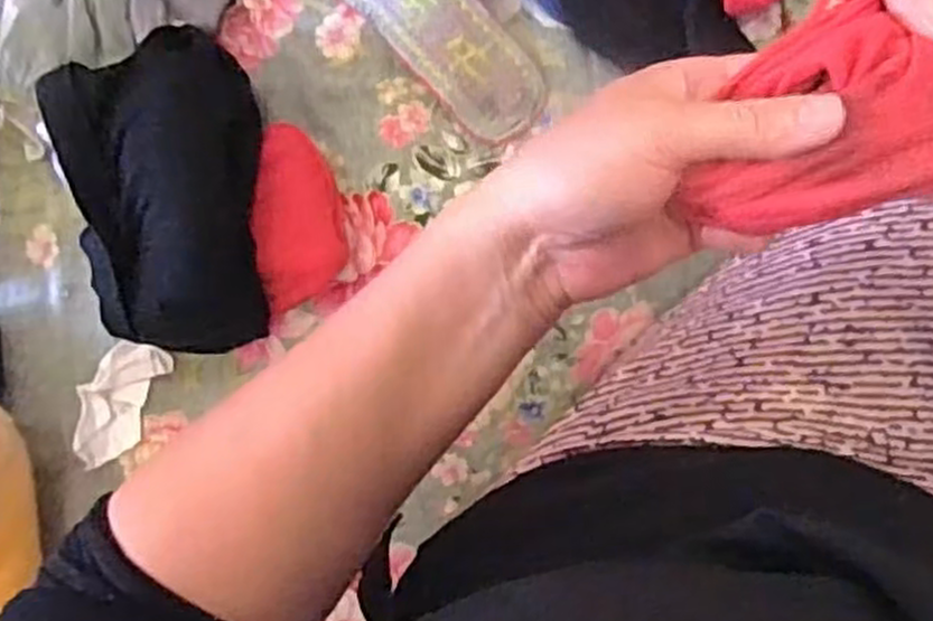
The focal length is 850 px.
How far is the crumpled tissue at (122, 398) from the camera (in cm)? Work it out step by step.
Edges: (145, 345), (87, 471)
True size: about 8.1 cm
Apparent size = sqrt((145 - 87)^2 + (471 - 345)^2) = 139 px
Depth = focal length * true size / apparent size = 850 * 8.1 / 139 = 49.5 cm
